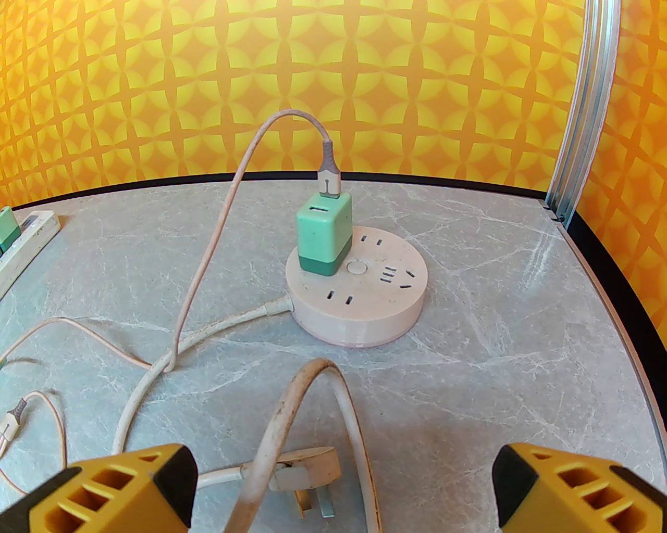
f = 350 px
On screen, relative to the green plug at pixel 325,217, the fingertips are lower.
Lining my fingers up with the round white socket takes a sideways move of 0.016 m to the right.
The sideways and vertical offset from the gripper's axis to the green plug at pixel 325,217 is 0.008 m to the left and 0.026 m up.
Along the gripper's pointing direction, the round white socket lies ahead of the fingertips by 0.130 m.
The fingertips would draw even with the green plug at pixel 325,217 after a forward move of 0.145 m.
